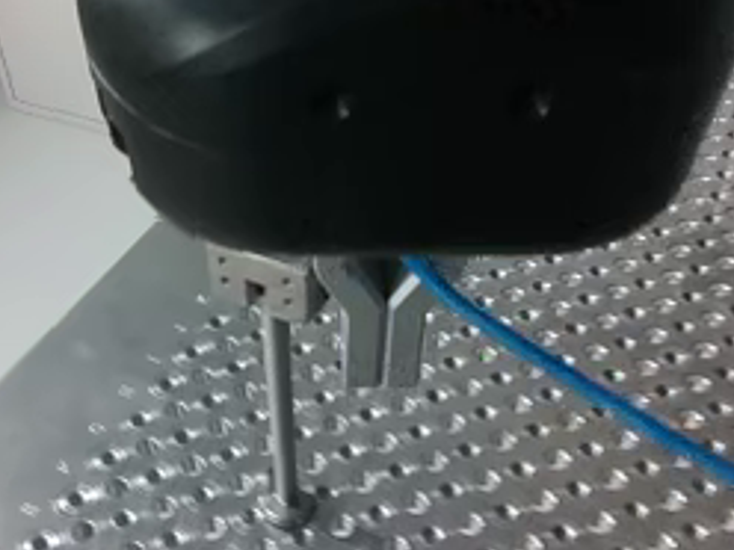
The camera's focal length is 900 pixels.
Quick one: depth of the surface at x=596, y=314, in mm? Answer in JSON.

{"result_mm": 395}

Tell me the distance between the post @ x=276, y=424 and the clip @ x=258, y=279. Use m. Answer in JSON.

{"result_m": 0.067}

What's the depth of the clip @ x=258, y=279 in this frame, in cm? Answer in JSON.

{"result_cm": 23.4}

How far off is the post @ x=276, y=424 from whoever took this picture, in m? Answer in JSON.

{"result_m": 0.283}

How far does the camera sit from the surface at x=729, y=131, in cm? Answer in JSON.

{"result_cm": 50.5}

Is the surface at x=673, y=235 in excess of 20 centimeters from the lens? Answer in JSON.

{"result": true}

